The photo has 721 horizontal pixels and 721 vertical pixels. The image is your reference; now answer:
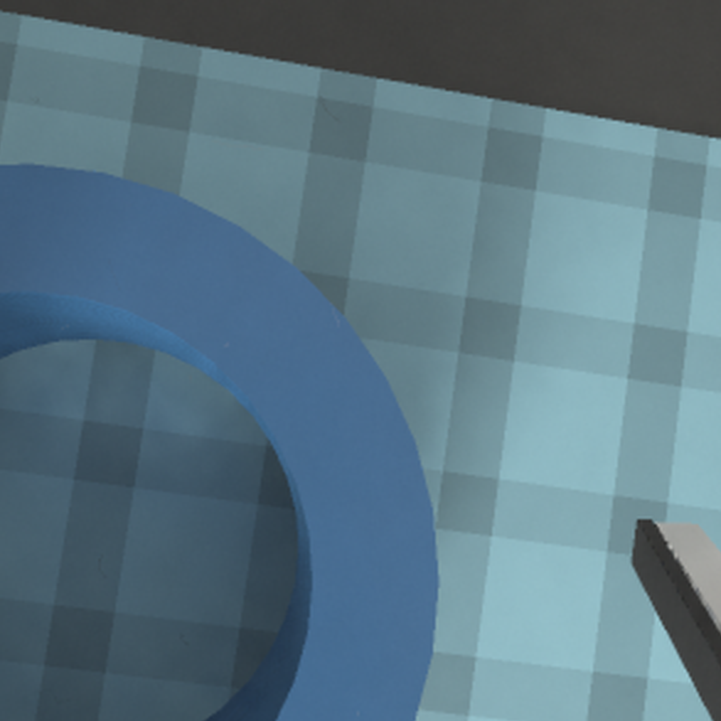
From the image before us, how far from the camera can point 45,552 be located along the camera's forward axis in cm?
16.1

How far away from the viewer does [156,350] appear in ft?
0.547

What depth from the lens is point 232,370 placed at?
12.0cm

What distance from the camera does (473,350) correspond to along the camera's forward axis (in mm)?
173

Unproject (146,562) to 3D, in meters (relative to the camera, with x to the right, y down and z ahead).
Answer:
(-0.039, 0.037, 0.162)

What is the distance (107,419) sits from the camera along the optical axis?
0.540 feet

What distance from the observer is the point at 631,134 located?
0.182m

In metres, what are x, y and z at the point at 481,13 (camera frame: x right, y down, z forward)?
(0.024, -0.068, 0.182)

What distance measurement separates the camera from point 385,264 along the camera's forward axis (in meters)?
0.173

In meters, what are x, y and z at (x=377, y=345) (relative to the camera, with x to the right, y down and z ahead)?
(0.003, -0.003, 0.171)

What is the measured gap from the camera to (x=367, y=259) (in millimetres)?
173

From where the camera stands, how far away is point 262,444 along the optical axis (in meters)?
0.167
